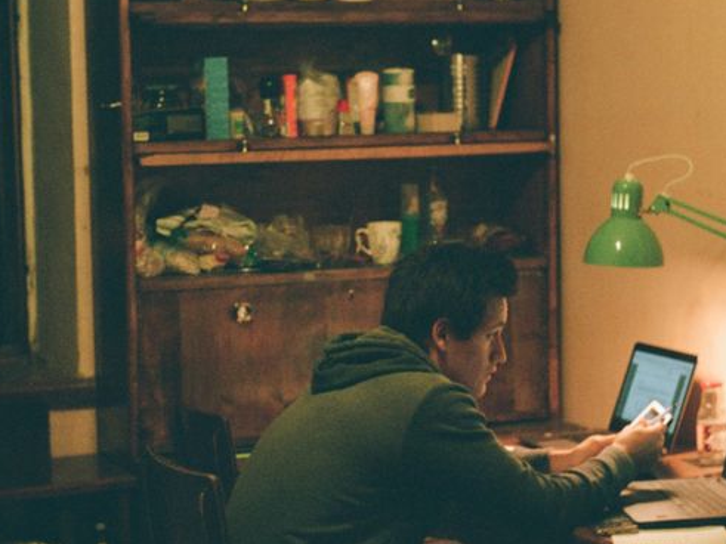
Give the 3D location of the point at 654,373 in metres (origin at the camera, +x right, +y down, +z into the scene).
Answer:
(0.74, 0.26, 3.89)

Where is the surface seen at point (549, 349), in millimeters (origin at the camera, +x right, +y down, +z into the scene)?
(553, 231, 4551)

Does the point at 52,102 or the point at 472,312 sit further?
the point at 52,102

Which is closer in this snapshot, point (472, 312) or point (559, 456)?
point (472, 312)

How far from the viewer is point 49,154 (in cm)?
457

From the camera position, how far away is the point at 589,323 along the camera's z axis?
4.44 m

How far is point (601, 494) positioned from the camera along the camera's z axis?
9.63 feet

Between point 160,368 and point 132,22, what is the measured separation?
3.07ft

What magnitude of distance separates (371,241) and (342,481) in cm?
193

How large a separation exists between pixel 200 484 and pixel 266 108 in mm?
1955

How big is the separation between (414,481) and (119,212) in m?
1.78

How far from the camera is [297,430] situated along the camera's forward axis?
105 inches

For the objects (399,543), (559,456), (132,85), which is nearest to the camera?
(399,543)

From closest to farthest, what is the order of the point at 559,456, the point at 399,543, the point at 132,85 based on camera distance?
the point at 399,543 → the point at 559,456 → the point at 132,85

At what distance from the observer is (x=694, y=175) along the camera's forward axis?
12.6ft

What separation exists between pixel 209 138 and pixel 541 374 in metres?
1.22

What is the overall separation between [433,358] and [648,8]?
1575 mm

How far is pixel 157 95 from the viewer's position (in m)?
4.24

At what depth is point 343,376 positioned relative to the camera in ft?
8.82

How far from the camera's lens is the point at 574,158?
4.44m

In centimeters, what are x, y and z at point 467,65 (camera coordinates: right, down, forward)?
(31, -61, 450)

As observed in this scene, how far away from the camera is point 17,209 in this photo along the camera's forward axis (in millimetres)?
4650
